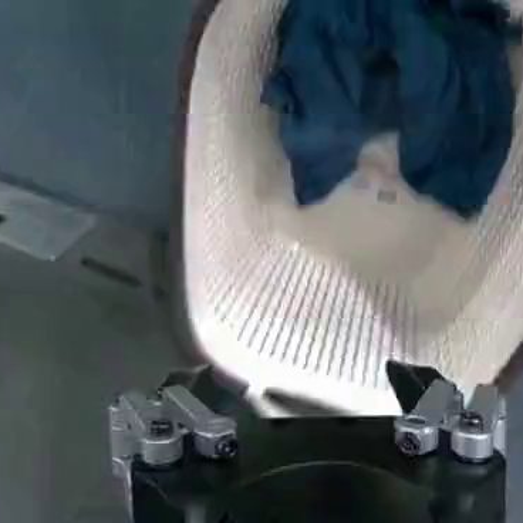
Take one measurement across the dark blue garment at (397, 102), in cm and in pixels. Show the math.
Physical span ~ 21.4 cm
Edges: (263, 92), (512, 111)
Span in pixels = sqrt((512 - 263)**2 + (111 - 92)**2) = 250 px
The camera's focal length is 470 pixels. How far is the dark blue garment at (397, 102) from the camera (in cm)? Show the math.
Depth = focal length * physical span / span in pixels = 470 * 21.4 / 250 = 40.2 cm
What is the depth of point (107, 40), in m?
0.509
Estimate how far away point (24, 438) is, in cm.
40.8
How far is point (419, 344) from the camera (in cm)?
49.3
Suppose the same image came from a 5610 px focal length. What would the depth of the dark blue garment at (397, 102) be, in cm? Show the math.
Depth = focal length * physical span / span in pixels = 5610 * 21.4 / 250 = 480.2 cm
